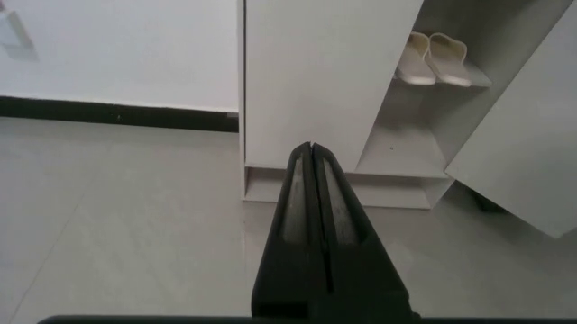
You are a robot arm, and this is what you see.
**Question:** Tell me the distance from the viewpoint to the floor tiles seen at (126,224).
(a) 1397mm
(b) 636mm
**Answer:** (b)

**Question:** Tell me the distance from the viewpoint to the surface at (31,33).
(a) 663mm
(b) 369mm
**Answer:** (a)

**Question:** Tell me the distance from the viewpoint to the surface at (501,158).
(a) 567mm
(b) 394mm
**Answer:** (a)

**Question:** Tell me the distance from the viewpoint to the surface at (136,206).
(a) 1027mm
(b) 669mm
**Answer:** (b)

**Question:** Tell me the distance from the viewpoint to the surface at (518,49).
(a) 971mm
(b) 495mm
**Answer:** (b)

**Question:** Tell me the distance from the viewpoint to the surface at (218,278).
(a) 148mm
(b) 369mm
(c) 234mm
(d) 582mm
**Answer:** (d)

